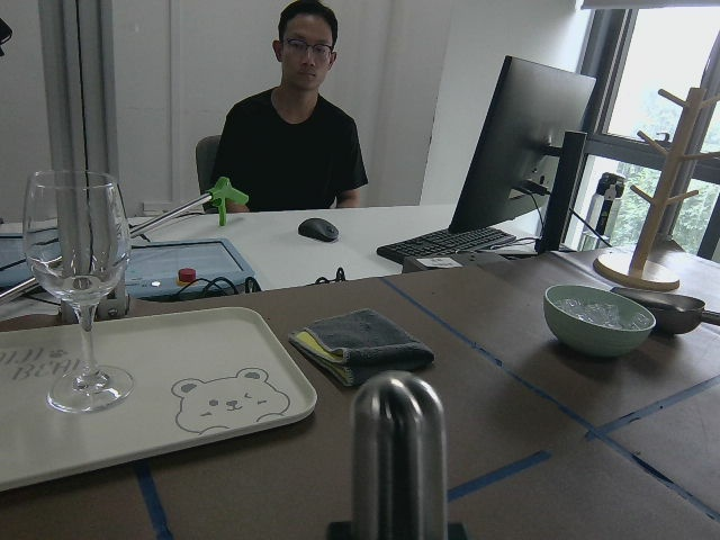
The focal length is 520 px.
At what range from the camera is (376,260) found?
3.913 feet

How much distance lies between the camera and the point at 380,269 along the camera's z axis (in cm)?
114.2

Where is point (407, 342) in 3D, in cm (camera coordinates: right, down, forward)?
(5.5, 8.0, 60.6)

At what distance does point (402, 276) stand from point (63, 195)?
540 millimetres

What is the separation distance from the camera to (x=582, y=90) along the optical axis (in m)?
1.164

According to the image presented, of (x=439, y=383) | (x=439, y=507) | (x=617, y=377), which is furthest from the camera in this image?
(x=617, y=377)

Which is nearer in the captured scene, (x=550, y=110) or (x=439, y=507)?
(x=439, y=507)

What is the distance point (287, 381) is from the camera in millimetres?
528

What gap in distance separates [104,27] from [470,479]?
53.1 centimetres

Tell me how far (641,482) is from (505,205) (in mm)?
707

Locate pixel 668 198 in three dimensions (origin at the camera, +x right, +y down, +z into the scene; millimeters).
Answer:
(567, -137, 961)

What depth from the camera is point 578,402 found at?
56.2 cm

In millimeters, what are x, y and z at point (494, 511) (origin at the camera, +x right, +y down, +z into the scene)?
(104, 184, 405)

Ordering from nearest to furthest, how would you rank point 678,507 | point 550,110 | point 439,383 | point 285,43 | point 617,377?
point 678,507 → point 439,383 → point 617,377 → point 550,110 → point 285,43

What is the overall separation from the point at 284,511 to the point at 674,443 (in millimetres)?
390

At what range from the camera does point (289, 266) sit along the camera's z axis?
110.1cm

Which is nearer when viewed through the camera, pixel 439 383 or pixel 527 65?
pixel 439 383

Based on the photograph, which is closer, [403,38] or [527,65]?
[527,65]

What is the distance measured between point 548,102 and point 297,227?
660mm

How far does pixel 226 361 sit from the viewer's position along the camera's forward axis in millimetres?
551

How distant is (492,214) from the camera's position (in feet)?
3.427

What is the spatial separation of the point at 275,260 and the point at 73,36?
66.4 centimetres

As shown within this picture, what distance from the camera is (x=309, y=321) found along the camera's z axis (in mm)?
659
